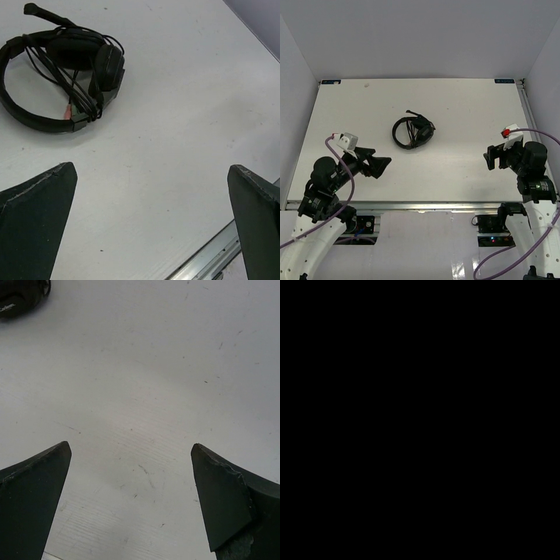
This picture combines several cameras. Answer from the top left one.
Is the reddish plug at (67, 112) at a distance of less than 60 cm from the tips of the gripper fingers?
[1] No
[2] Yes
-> [2] Yes
